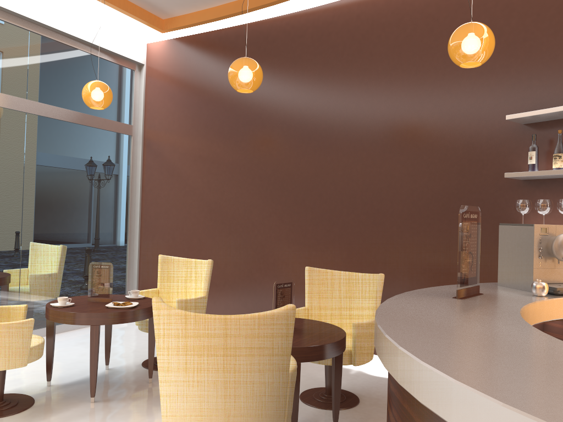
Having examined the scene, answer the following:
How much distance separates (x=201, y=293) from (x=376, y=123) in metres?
2.45

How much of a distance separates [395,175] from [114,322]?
2875 mm

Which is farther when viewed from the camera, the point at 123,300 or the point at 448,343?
the point at 123,300

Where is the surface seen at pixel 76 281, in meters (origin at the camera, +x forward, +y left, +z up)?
(5.93, 2.50, -0.85)

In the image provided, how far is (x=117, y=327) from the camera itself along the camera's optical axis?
613 centimetres

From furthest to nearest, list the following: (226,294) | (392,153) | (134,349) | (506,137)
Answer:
(226,294) → (134,349) → (392,153) → (506,137)

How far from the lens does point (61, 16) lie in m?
5.58

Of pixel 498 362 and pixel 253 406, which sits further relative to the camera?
pixel 253 406

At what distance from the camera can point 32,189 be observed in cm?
540

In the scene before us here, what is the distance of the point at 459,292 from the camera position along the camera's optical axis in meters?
2.15

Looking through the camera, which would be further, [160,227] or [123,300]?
[160,227]

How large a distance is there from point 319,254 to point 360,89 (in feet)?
5.90

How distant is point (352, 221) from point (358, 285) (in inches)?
42.1

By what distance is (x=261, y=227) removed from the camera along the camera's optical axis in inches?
226

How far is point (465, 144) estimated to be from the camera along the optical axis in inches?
168

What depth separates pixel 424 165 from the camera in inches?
180

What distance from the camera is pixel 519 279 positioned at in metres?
2.51

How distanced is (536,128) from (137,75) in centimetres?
509

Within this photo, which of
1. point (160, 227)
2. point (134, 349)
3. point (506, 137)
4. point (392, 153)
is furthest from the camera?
point (160, 227)

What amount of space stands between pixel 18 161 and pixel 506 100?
191 inches

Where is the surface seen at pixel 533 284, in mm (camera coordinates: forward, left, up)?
(2305, -1189, -350)

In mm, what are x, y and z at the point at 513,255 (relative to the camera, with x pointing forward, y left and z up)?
(2557, -1218, -235)

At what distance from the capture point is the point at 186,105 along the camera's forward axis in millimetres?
6395
